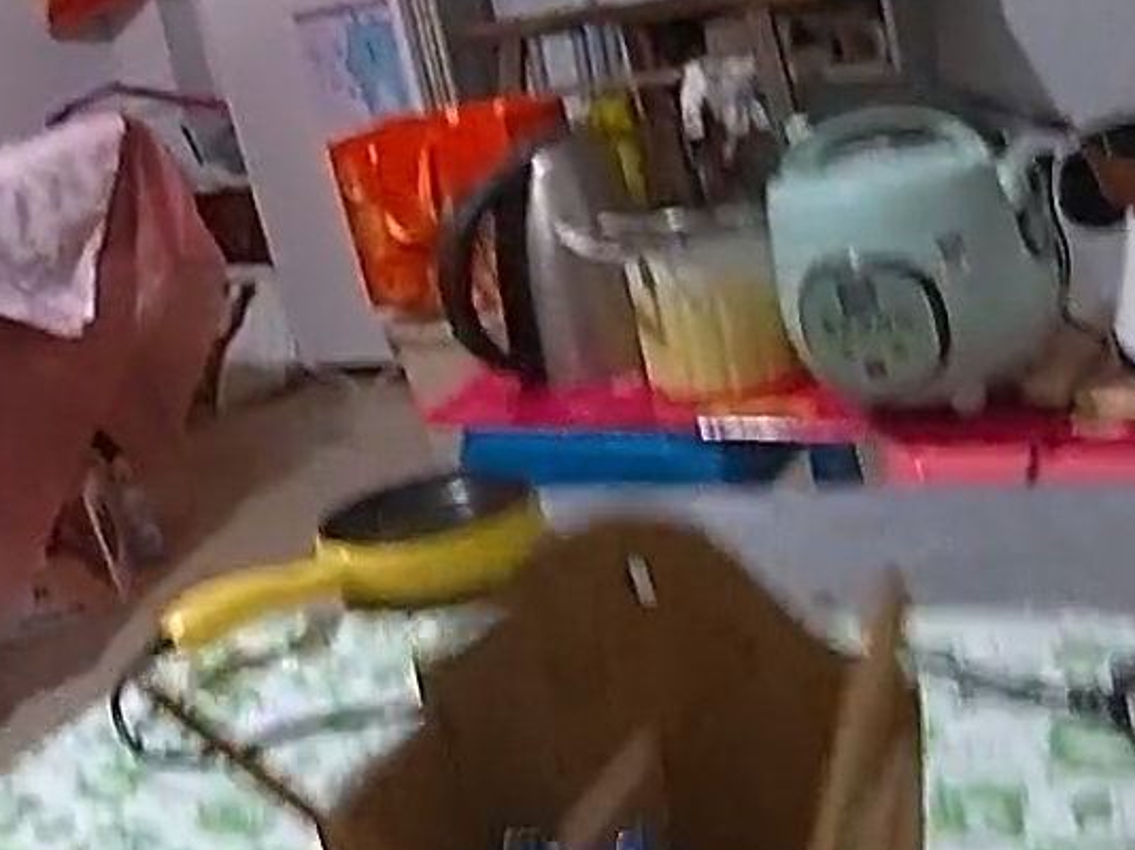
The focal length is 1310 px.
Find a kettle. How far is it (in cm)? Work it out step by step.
Position in the image: (560, 321)
Edges: (525, 148), (544, 385)
Span in pixels = √((544 − 525)² + (385 − 148)²) = 238 px
Actual span ≈ 22.0 cm
Distance from the camera = focal length × actual span / span in pixels = 1310 × 22.0 / 238 = 121.1 cm
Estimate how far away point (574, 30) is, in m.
2.179
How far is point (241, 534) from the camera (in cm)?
225.2
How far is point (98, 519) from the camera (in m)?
2.080
